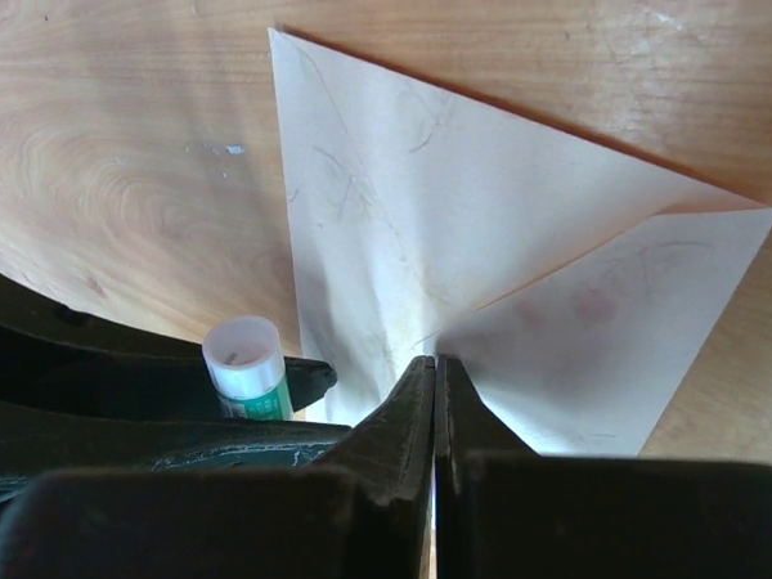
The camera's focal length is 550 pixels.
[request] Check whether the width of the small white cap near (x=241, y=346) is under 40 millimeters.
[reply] Yep
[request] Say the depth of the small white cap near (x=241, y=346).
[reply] Approximately 143 millimeters.
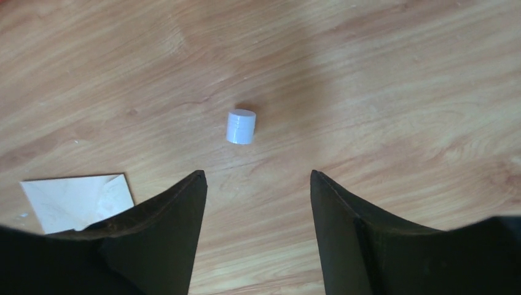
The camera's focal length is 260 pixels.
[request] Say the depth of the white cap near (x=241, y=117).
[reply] Approximately 181 millimeters.
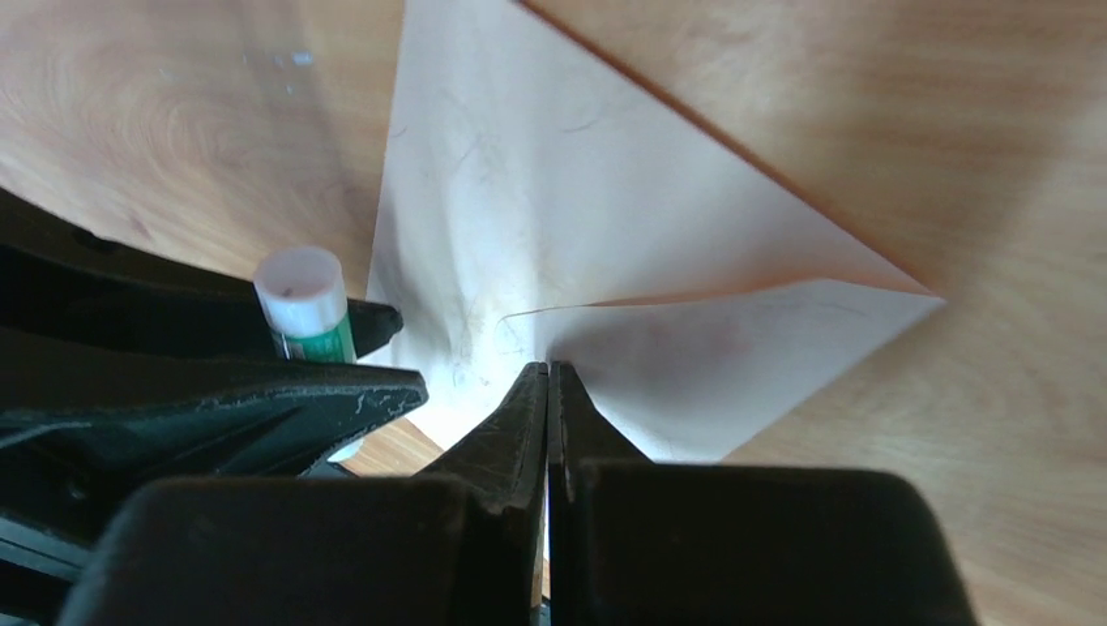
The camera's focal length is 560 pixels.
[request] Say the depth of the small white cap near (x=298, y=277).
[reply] Approximately 131 millimeters.
